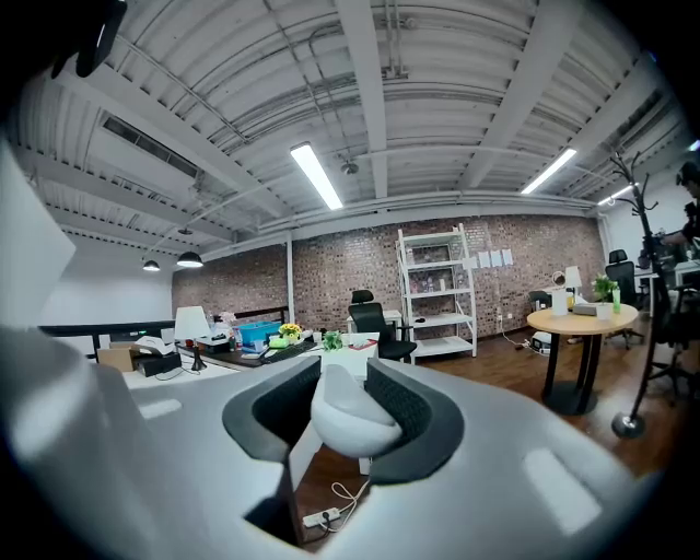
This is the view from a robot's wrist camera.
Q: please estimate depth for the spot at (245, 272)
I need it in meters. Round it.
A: 3.8
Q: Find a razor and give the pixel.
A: no razor visible
